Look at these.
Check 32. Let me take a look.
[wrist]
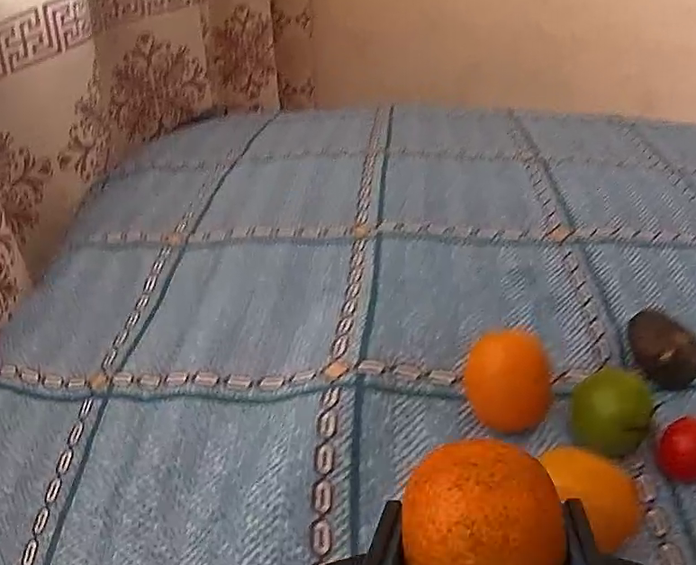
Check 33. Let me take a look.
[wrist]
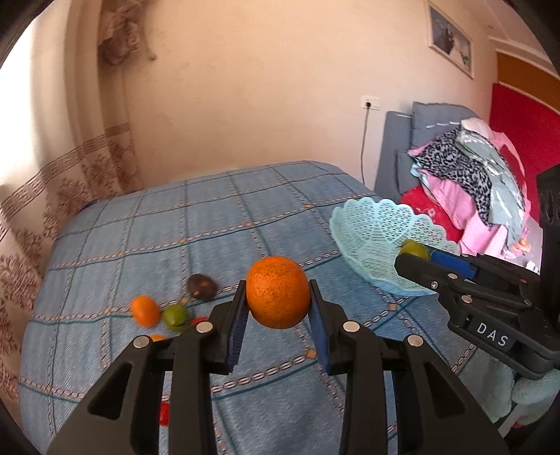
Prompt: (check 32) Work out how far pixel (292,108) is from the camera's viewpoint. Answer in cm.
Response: About 117.8 centimetres.

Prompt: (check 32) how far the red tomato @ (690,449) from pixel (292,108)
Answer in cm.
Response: About 112.8 centimetres.

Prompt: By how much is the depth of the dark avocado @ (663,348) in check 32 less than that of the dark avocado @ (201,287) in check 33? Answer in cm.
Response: 4.1 centimetres.

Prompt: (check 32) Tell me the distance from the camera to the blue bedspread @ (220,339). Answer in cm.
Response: About 27.8 centimetres.

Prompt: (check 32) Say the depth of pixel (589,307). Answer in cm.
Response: About 27.9 centimetres.

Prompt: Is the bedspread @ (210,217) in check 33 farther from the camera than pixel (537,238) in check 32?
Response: Yes.

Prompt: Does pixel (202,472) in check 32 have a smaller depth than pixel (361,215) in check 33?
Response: Yes.

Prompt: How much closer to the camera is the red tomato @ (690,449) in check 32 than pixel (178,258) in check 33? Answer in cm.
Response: 14.9 centimetres.

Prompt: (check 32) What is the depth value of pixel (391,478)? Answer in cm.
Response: About 20.2 centimetres.

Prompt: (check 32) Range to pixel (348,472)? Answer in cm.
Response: About 20.4 centimetres.

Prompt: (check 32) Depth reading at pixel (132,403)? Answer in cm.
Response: About 24.5 centimetres.

